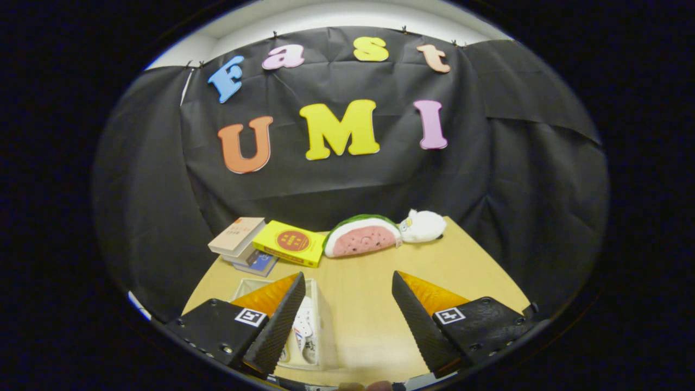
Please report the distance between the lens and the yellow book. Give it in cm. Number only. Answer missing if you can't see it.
59.1
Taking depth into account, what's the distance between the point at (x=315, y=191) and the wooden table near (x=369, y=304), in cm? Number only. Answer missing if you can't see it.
58.7
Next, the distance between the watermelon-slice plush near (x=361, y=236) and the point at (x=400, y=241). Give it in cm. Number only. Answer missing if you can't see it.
15.7
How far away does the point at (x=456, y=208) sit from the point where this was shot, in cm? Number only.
86.9
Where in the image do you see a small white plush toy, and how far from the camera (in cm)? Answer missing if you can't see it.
(x=423, y=225), 58.0 centimeters
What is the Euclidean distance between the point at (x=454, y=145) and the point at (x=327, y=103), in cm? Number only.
67.4
